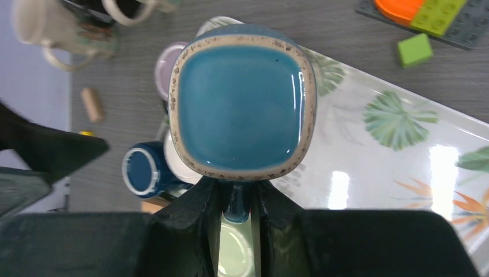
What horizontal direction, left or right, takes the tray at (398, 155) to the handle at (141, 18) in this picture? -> left
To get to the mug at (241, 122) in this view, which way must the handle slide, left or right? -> right
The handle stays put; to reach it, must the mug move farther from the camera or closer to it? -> farther
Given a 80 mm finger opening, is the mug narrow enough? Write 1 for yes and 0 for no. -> 1
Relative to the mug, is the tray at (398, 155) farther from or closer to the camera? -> farther
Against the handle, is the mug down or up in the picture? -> down
